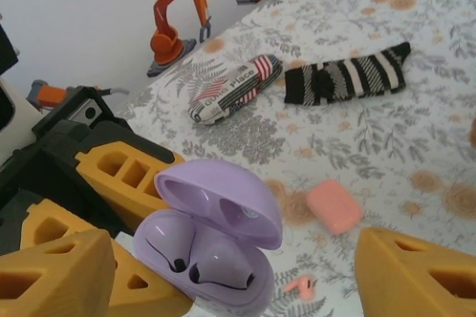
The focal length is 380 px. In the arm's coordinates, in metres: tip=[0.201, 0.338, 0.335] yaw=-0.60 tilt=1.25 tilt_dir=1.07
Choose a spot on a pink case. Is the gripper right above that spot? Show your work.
Pink case: pixel (334, 206)
Spot straight below the gripper: (260, 284)
Gap right in the picture ≈ 0.023 m
Gap up in the picture ≈ 0.170 m
Picture right, in the arm's axes = (cos(yaw), sin(yaw)) = (cos(-0.60), sin(-0.60)) = (0.825, -0.565)
Picture up, in the arm's axes = (-sin(yaw), cos(yaw)) = (0.565, 0.825)
Move = gap right × picture right + gap up × picture up = 0.023 × (0.825, -0.565) + 0.170 × (0.565, 0.825) = (0.115, 0.127) m
Goal = tip + move = (0.201, 0.338) + (0.115, 0.127) = (0.316, 0.465) m
Distance to move = √(0.115² + 0.127²) = 0.171 m
Lined up (within 0.02 m)? 0.171 ≥ 0.02, so no
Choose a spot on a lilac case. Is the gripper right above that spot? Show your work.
Lilac case: pixel (226, 201)
Spot straight below the gripper: (260, 284)
Gap right in the picture ≈ -0.008 m
Gap up in the picture ≈ 0.022 m
Picture right, in the arm's axes = (cos(yaw), sin(yaw)) = (cos(-0.60), sin(-0.60)) = (0.825, -0.565)
Picture up, in the arm's axes = (-sin(yaw), cos(yaw)) = (0.565, 0.825)
Move = gap right × picture right + gap up × picture up = -0.008 × (0.825, -0.565) + 0.022 × (0.565, 0.825) = (0.006, 0.023) m
Goal = tip + move = (0.201, 0.338) + (0.006, 0.023) = (0.207, 0.361) m
Distance to move = √(0.006² + 0.023²) = 0.024 m
Lined up (within 0.02 m)? 0.024 ≥ 0.02, so no
